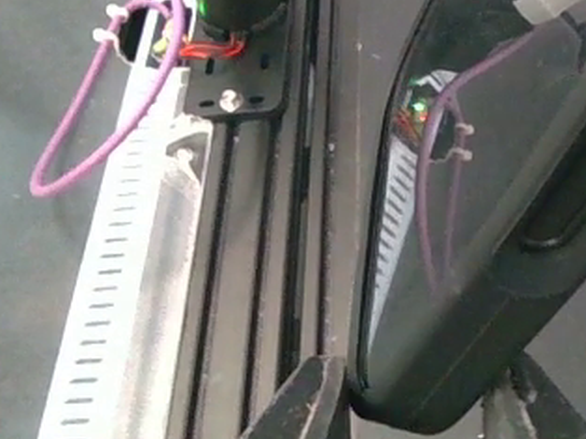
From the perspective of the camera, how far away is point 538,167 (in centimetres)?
6.1

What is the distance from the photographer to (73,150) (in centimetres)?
53.1

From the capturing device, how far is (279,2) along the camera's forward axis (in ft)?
1.73

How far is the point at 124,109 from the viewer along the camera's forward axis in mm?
541

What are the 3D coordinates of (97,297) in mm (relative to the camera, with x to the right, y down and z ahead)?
(-114, 45, 464)

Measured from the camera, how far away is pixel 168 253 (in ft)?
1.54

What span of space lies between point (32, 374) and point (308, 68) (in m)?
0.26

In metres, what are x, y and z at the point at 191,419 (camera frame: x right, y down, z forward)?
(-0.052, 0.105, 0.414)

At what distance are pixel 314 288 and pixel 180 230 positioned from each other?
0.318 ft

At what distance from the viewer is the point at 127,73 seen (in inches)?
21.99

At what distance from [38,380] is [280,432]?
1.326 feet

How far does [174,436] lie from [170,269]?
9.9 centimetres

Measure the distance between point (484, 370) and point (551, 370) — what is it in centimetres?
32.6

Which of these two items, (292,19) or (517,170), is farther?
(292,19)

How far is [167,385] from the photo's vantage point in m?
0.42

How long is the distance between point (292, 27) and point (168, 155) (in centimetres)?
13.3

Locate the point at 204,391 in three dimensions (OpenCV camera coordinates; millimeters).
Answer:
(-46, 92, 421)

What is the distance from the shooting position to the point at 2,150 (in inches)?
21.54

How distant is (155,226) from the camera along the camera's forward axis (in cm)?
48.1
